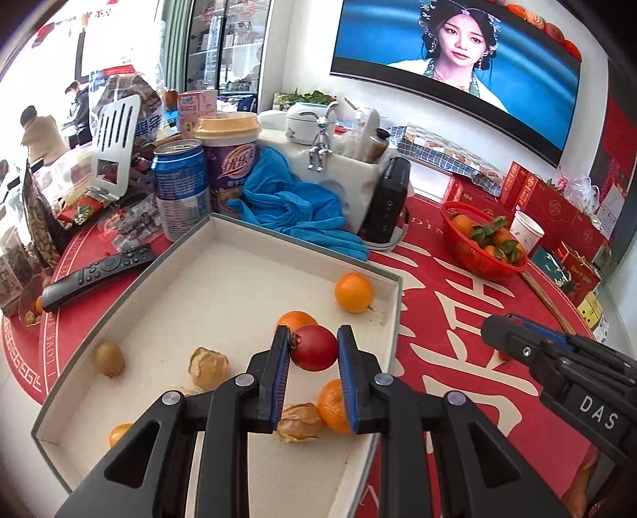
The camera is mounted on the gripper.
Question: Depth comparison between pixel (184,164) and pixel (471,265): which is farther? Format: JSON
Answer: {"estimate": "pixel (471,265)"}

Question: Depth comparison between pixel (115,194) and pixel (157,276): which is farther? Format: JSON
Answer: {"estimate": "pixel (115,194)"}

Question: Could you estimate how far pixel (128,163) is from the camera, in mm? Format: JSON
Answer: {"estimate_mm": 201}

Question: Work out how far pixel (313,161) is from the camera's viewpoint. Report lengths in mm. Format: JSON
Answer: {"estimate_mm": 261}

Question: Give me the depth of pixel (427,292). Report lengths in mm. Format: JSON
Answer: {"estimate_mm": 259}

